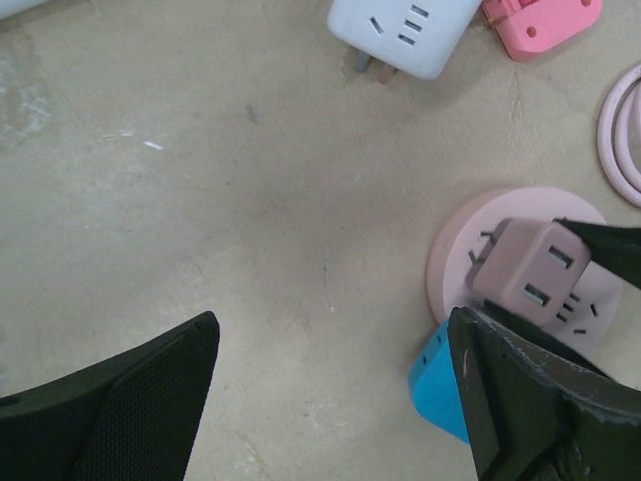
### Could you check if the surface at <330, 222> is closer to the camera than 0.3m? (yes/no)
yes

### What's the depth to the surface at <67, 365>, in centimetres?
23.5cm

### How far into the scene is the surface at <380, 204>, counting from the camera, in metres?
0.236m

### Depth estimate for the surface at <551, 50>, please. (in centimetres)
23.3cm

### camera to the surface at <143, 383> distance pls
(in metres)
0.097m

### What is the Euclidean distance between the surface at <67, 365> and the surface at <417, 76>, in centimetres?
22.8cm

